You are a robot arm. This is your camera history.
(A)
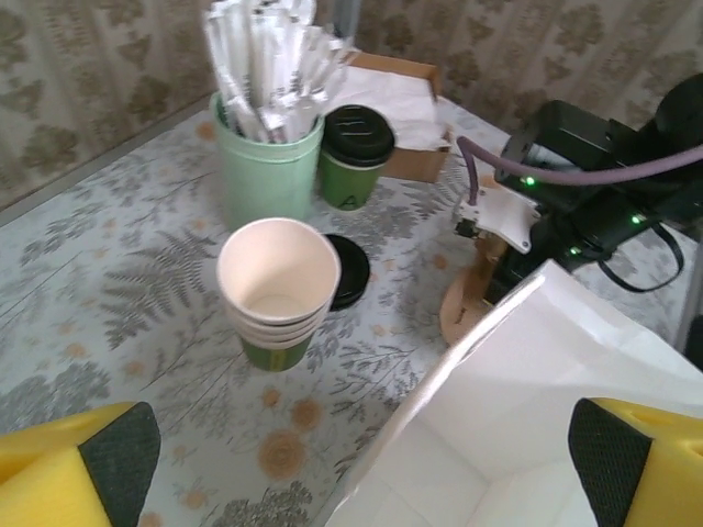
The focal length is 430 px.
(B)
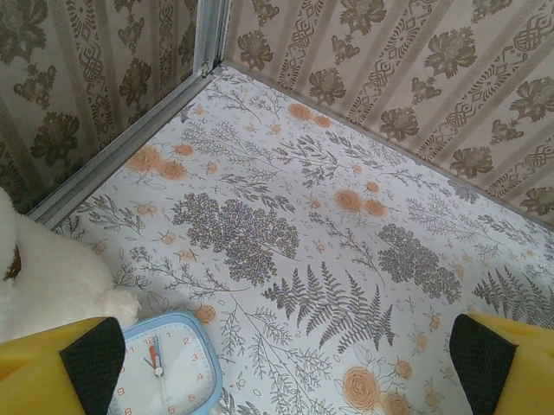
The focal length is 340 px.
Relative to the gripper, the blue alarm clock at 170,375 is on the left.
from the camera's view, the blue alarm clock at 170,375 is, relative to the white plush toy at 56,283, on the right.
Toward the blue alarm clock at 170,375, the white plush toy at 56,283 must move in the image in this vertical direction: down.
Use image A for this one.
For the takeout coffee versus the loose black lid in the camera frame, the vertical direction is up.
